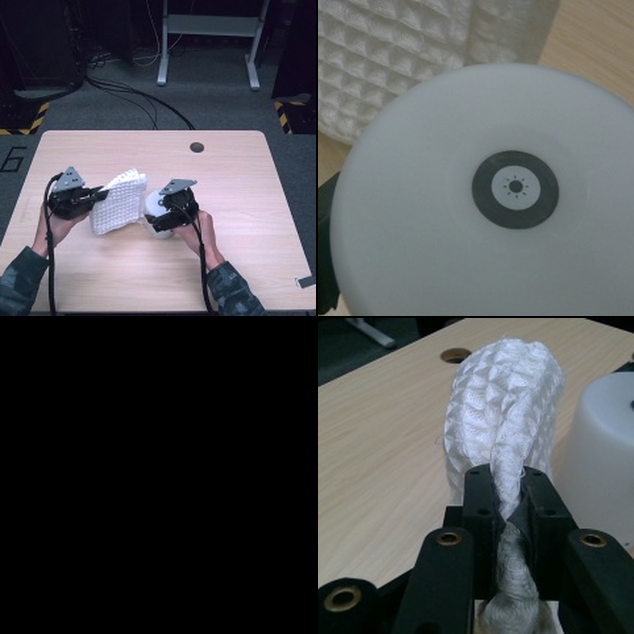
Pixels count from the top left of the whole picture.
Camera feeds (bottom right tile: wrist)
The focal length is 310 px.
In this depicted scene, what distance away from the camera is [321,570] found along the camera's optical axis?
250 mm

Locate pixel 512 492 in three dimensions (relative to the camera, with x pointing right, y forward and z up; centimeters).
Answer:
(1.1, 9.6, -0.5)

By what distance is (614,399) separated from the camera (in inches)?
7.61

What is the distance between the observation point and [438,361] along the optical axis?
18.28 inches

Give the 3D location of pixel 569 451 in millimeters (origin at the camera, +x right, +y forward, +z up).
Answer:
(68, 224, 18)

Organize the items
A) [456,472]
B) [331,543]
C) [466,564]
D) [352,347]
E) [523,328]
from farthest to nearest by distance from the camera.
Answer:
[352,347], [523,328], [331,543], [456,472], [466,564]

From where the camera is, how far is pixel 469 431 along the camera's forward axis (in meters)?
0.13

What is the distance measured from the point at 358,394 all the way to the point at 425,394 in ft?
0.30

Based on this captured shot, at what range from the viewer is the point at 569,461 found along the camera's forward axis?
8.89 inches

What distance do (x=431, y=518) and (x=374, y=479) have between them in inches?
3.08

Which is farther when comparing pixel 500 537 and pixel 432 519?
pixel 432 519

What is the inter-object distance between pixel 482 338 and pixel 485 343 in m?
0.02

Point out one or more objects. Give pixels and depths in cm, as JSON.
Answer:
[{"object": "cloth", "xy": [503, 421], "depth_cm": 12.3}]

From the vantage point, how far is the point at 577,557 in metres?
0.06

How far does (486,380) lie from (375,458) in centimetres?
21.8

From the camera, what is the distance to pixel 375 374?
1.454 feet

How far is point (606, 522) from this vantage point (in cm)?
22.2

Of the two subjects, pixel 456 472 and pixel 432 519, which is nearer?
pixel 456 472
